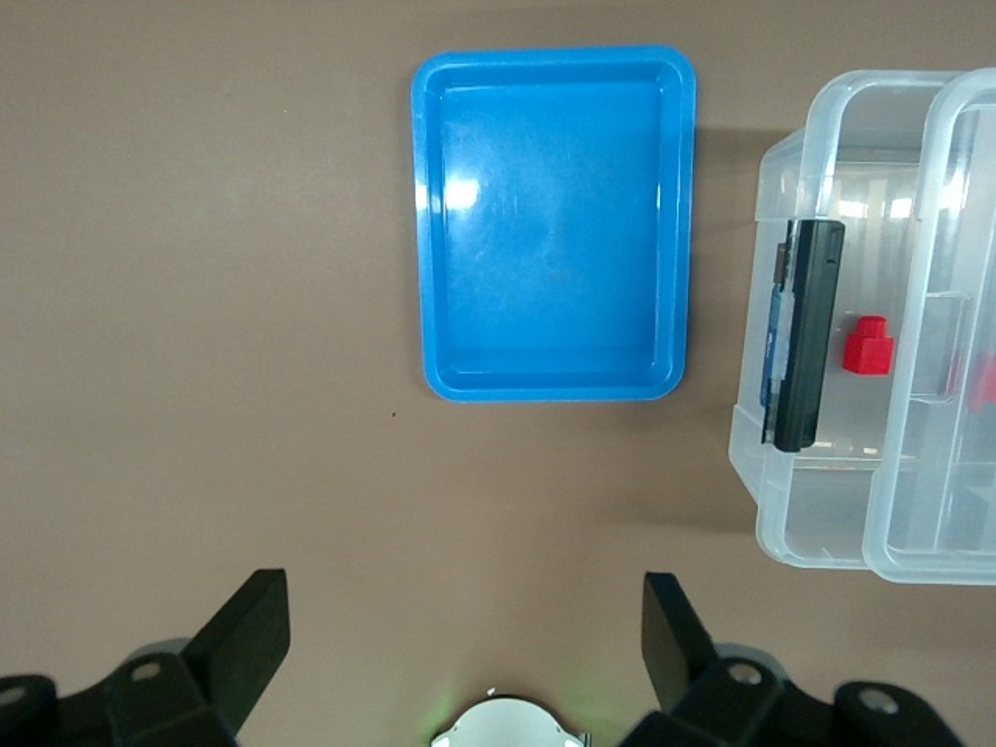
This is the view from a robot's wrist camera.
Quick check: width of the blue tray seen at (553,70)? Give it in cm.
26.7
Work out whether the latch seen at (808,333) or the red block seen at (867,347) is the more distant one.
red block
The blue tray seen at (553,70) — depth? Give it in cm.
56.0
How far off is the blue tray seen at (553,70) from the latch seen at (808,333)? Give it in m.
0.331
